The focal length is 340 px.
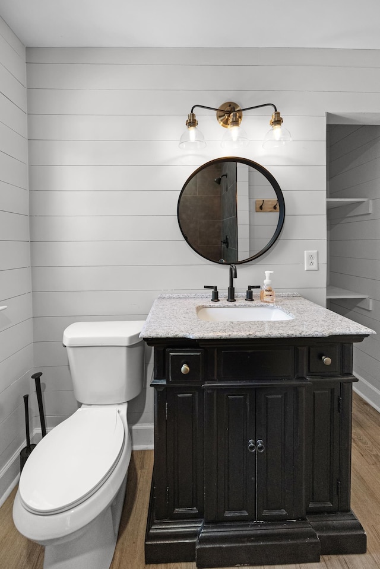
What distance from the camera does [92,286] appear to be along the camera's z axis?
204cm

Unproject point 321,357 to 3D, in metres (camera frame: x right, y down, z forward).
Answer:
(0.52, 0.29, 1.36)

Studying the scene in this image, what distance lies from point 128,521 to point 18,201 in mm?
1694

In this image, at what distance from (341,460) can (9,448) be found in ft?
5.28

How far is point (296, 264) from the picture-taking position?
6.81 feet

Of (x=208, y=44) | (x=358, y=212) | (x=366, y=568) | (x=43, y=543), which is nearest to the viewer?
(x=43, y=543)

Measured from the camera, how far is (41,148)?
1.97m

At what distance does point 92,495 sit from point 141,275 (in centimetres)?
117

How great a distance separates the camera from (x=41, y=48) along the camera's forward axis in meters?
1.94

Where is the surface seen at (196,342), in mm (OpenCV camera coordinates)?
(24, 223, 1324)

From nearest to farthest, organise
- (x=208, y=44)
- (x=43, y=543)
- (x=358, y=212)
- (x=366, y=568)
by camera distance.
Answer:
(x=43, y=543) → (x=366, y=568) → (x=208, y=44) → (x=358, y=212)

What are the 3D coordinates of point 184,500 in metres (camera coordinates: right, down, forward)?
(-0.02, 0.86, 1.37)

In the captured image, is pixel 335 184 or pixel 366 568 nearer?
pixel 366 568

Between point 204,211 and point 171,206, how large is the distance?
197 millimetres

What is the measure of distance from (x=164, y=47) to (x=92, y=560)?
248 cm

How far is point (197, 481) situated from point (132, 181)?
61.7 inches

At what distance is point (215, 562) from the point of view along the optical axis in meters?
1.33

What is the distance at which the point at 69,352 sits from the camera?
172 cm

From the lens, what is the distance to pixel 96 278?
204 cm

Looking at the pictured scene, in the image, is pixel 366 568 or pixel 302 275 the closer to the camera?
pixel 366 568

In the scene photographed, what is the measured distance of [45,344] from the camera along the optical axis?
2.06 metres

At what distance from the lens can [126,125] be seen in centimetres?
198

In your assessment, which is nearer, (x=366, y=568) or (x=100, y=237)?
(x=366, y=568)
